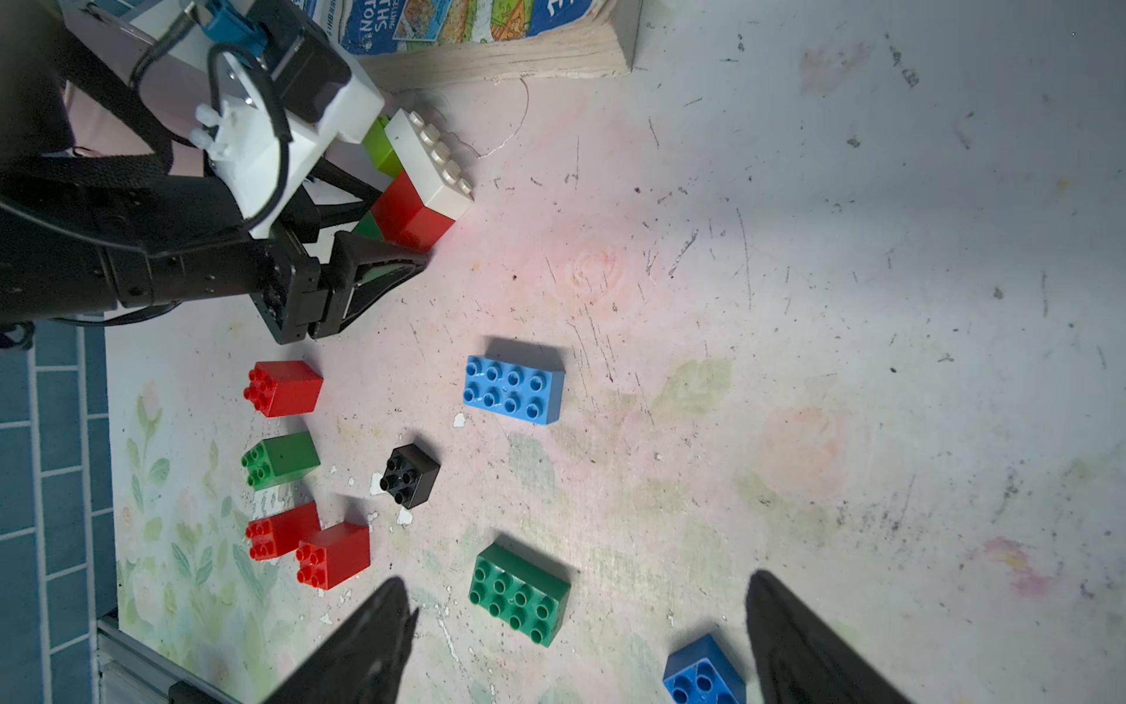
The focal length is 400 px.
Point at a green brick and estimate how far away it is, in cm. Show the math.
Pixel: (514, 590)
Opposite edges: (474, 570), (562, 619)
Apparent span = sqrt((562 - 474)**2 + (619 - 570)**2) = 101 px
True span ~ 6.5 cm
Distance = focal length * true span / apparent span = 400 * 6.5 / 101 = 25.7 cm
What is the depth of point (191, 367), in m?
0.45
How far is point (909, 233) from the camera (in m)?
0.19
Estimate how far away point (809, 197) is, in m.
0.21
